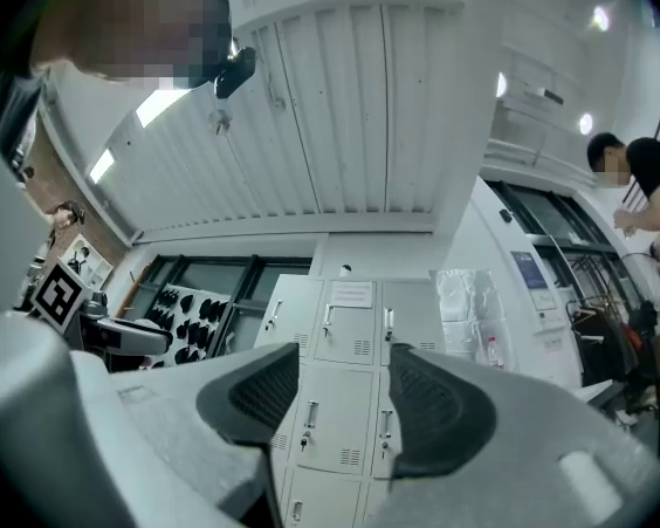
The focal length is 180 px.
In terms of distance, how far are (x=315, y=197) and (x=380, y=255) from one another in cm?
91.8

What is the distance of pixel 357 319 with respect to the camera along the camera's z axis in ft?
2.72

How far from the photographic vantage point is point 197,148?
144.2cm

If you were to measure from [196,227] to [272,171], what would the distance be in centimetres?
174.2

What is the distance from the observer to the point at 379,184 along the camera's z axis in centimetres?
155.6

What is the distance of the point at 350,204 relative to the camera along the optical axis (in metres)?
1.81

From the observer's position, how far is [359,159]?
140.3 centimetres

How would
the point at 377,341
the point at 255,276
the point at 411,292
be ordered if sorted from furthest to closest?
the point at 255,276
the point at 411,292
the point at 377,341

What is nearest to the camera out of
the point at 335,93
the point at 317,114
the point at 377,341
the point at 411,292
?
the point at 377,341

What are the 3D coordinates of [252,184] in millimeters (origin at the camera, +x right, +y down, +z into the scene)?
(-868, -867, 1772)

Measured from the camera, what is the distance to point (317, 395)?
64.9 cm

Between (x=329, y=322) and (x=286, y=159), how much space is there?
1.48 meters

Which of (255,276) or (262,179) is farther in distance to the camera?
(255,276)

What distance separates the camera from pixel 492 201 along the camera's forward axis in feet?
5.88

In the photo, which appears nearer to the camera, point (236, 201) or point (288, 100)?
point (288, 100)

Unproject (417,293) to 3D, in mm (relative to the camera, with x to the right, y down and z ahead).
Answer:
(448, 155, 844)

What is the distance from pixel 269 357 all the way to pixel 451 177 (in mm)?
1592

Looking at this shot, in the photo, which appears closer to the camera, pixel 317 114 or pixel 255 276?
pixel 317 114

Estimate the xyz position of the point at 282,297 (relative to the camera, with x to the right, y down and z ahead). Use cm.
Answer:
(-26.8, 19.2, 97.9)

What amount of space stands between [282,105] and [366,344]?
5.756 feet

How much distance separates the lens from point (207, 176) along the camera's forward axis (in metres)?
1.73

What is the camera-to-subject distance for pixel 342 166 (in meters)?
1.49

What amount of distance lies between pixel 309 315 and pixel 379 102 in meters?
1.54
